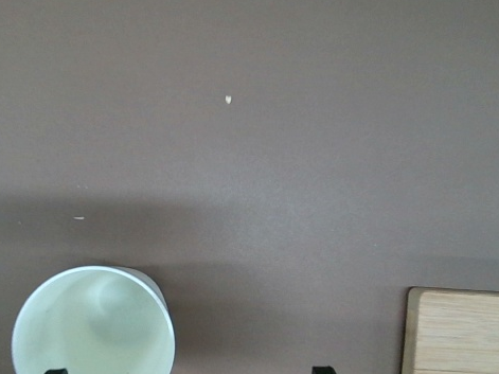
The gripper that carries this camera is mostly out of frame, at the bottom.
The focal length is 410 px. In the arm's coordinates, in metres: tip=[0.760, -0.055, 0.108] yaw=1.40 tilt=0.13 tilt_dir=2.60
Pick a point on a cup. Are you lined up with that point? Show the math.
Cup: pixel (95, 322)
Where the gripper would land: (192, 314)
Gap right in the image: about -0.062 m
Gap up in the image: about -0.003 m
Image right, in the arm's axes = (cos(yaw), sin(yaw)) = (cos(1.40), sin(1.40)) = (0.170, 0.985)
Image up, in the arm's axes = (-sin(yaw), cos(yaw)) = (-0.985, 0.170)
Move = gap right * image right + gap up * image up = -0.062 * (0.170, 0.985) + (-0.003) * (-0.985, 0.170) = (-0.008, -0.062) m
New position = tip + move = (0.760, -0.055) + (-0.008, -0.062) = (0.752, -0.117) m
Distance to move = sqrt((-0.008)^2 + (-0.062)^2) = 0.063 m
Lined up (within 0.02 m)? 0.063 >= 0.02, so no
